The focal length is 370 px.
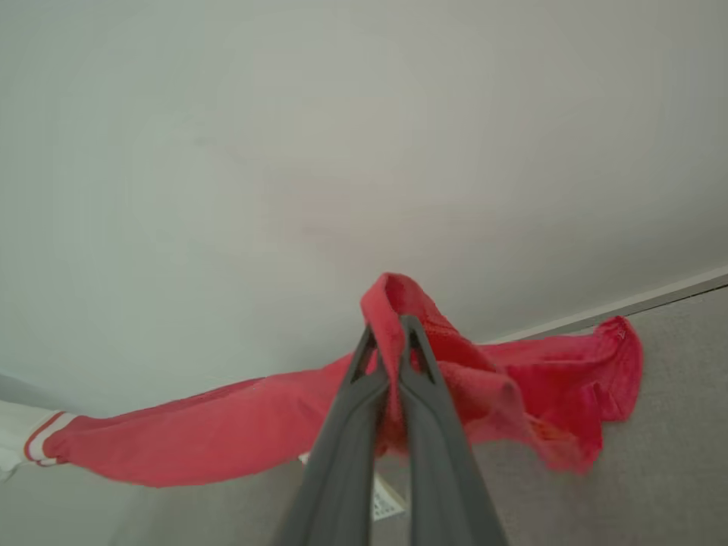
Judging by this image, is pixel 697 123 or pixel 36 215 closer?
pixel 697 123

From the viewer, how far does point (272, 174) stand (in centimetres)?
45.1

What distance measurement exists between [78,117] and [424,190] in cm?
40.4

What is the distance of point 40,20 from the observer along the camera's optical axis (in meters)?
0.365

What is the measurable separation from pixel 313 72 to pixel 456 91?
13.6 cm

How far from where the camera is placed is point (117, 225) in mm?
551

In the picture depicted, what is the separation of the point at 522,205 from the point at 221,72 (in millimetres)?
347

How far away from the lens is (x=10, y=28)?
14.81 inches

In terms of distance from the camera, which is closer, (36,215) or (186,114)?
(186,114)

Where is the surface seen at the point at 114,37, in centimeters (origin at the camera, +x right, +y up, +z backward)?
(-23.9, 22.6, -36.6)

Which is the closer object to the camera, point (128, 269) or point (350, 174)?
point (350, 174)

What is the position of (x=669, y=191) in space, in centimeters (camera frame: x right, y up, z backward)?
(33.1, 8.9, -37.3)

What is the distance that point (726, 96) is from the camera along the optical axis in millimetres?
294

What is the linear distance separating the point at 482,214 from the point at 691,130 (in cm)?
21.7

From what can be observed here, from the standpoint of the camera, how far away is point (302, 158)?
42.7 centimetres

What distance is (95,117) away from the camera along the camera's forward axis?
17.28 inches

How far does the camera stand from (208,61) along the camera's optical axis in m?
0.366

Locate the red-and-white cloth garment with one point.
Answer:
[216, 439]
